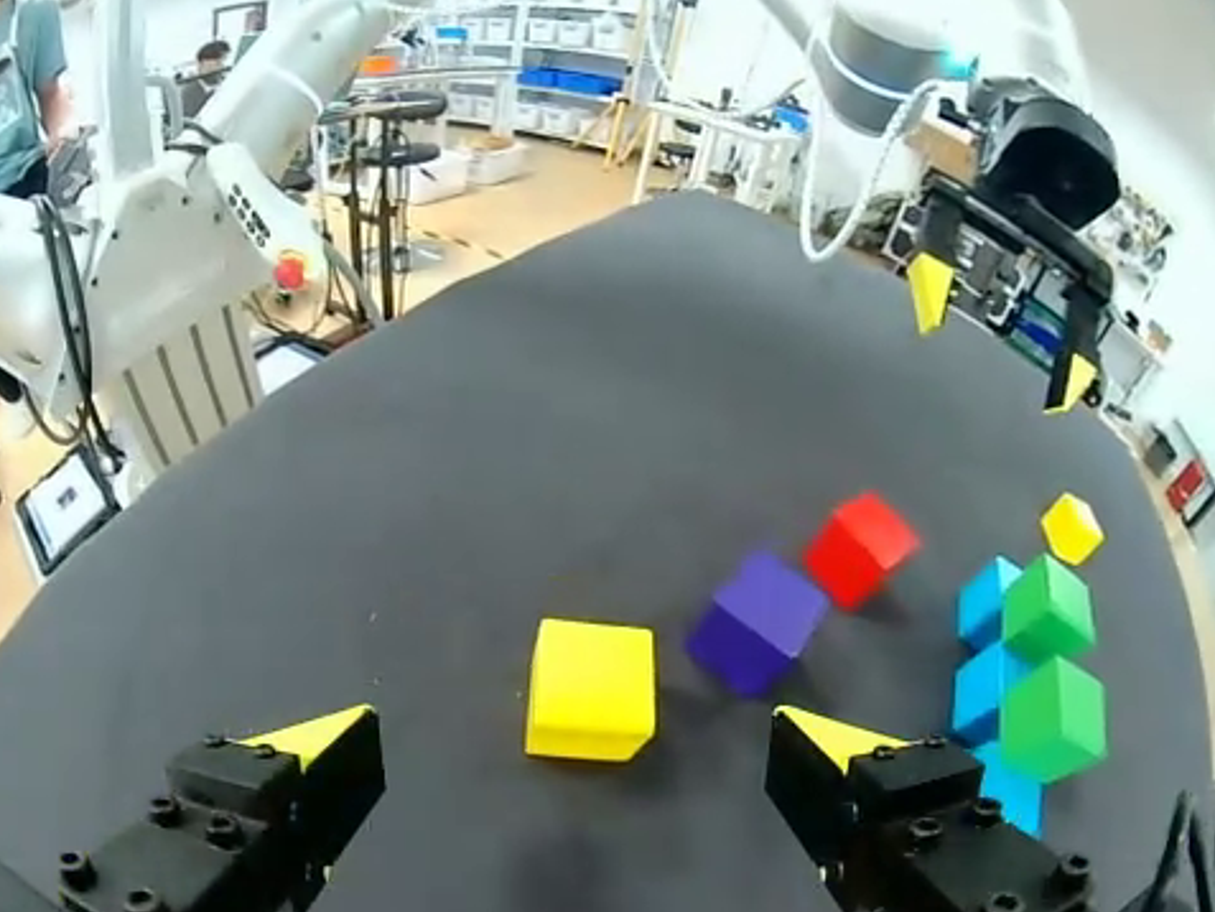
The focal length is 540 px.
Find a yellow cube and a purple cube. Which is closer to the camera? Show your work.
Yellow cube: pixel (592, 696), depth ≈ 12.7 cm
Purple cube: pixel (762, 620), depth ≈ 15.0 cm
Compare the depths: 12.7 < 15.0
Answer: yellow cube
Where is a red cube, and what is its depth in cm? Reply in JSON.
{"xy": [864, 543], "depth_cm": 18.0}
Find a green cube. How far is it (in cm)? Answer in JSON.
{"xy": [1045, 602], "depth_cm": 14.2}
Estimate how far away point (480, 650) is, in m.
0.16
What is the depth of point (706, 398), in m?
0.27
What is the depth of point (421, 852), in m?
0.12
